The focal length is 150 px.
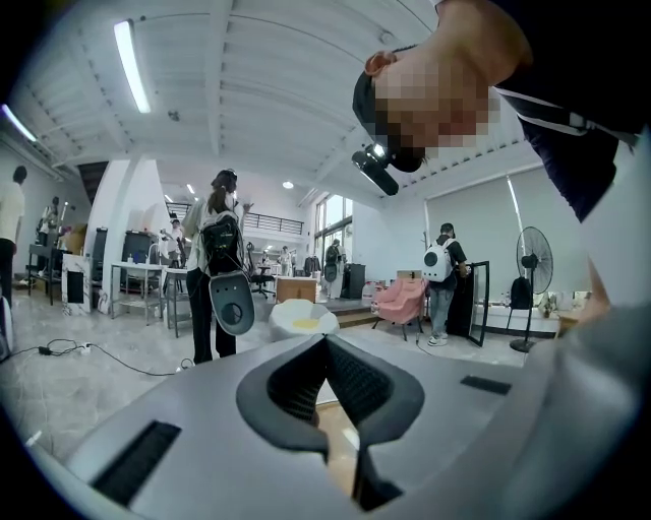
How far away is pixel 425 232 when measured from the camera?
269.9cm

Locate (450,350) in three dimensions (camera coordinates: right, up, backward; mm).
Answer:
(1508, -1104, -1392)

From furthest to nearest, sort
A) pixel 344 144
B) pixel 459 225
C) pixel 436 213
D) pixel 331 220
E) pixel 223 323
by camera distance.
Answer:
1. pixel 331 220
2. pixel 436 213
3. pixel 459 225
4. pixel 344 144
5. pixel 223 323

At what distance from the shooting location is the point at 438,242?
1.775 meters

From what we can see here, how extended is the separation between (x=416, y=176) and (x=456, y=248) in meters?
2.078

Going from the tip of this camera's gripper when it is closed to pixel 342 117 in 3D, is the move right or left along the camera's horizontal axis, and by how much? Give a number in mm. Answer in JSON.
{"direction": "right", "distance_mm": 225}

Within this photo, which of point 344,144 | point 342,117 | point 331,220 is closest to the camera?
point 342,117

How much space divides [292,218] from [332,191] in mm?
2561

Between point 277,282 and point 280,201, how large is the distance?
3.778 meters

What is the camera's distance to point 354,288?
374.7 cm

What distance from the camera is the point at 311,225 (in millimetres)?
5691

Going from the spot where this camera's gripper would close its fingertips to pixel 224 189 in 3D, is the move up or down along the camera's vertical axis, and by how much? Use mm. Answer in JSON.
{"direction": "up", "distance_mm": 610}

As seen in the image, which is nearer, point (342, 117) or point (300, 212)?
point (342, 117)

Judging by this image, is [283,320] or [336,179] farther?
[336,179]

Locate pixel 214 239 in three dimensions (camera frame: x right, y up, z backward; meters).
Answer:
(-0.747, 0.140, -0.899)

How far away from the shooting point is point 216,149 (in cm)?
186.3

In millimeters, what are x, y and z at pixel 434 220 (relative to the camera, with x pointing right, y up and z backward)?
(2367, 848, -2863)

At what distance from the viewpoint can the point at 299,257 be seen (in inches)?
224.78

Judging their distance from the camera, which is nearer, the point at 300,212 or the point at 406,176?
the point at 406,176

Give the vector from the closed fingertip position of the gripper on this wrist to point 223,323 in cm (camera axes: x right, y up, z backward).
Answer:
(-74.0, -40.4, -83.1)

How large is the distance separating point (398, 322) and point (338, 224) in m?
3.720

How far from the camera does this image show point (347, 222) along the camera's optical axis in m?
4.870

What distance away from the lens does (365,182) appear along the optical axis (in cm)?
325.5

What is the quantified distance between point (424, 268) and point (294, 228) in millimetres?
4616

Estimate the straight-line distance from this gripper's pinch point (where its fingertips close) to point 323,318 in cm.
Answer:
205.4

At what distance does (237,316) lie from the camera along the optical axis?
3.466 ft

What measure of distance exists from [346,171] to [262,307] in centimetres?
307.0
